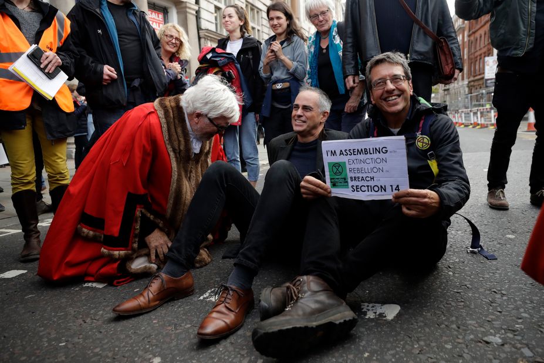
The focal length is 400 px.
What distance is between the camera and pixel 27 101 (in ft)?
9.20

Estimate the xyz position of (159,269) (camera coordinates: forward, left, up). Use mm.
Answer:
(2445, 691, -541)

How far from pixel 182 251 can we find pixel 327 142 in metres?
0.90

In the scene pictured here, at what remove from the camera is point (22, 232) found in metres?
3.71

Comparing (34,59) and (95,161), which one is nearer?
(95,161)

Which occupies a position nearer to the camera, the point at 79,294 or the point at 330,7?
the point at 79,294

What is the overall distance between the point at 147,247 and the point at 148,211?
0.23 metres

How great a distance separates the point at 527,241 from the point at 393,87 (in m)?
1.52

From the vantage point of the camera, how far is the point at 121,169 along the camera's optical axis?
7.37ft

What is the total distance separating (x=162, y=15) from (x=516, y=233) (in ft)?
47.8

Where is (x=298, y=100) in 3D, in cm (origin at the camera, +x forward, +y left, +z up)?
(280, -19, 57)

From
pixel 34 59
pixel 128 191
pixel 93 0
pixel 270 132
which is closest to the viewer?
pixel 128 191

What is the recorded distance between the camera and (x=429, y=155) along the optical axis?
2.03 meters

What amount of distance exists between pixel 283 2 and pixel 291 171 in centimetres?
278

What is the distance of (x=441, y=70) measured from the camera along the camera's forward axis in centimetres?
315

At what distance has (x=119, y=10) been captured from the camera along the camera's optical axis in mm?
3553

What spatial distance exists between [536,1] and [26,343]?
4086 millimetres

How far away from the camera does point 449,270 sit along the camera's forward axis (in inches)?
88.5

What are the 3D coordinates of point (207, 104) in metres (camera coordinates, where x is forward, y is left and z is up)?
(2.39, 0.39, 0.46)

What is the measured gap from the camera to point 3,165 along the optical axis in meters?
9.03

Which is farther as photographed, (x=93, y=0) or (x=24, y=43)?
(x=93, y=0)

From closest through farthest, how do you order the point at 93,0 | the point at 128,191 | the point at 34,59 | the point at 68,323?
1. the point at 68,323
2. the point at 128,191
3. the point at 34,59
4. the point at 93,0

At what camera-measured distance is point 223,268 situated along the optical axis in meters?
2.53
